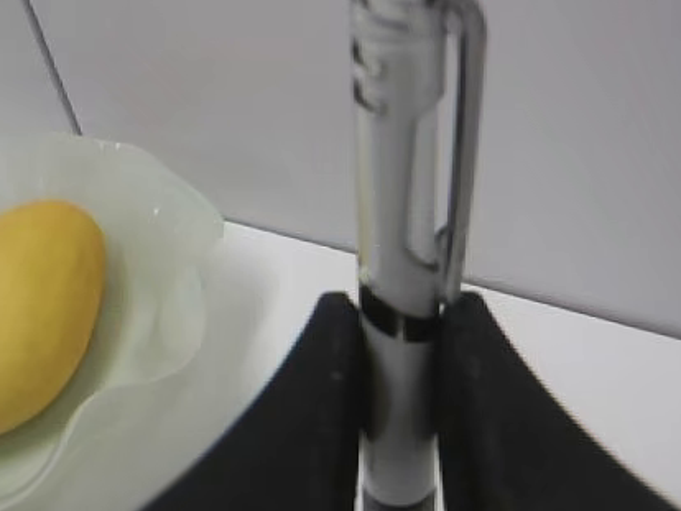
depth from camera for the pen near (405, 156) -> approximately 95mm
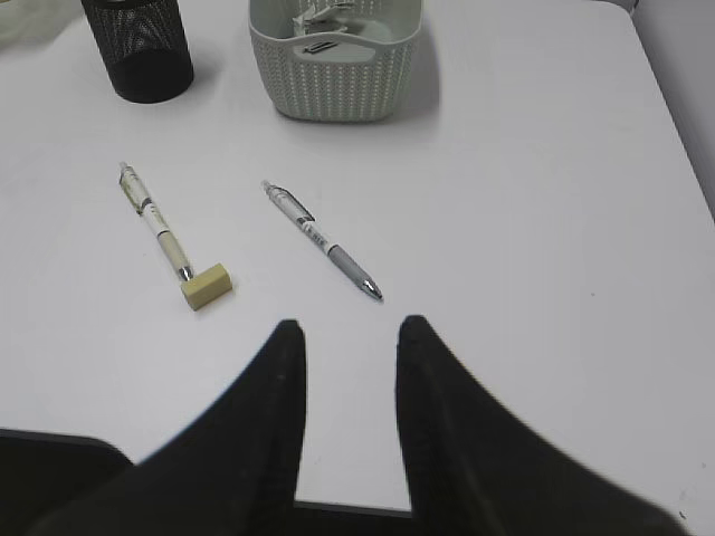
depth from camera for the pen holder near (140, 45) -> approximately 475mm
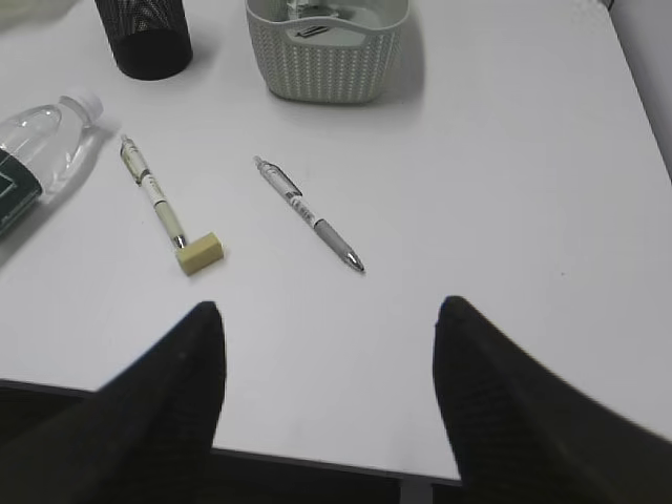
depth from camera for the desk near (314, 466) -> approximately 317mm
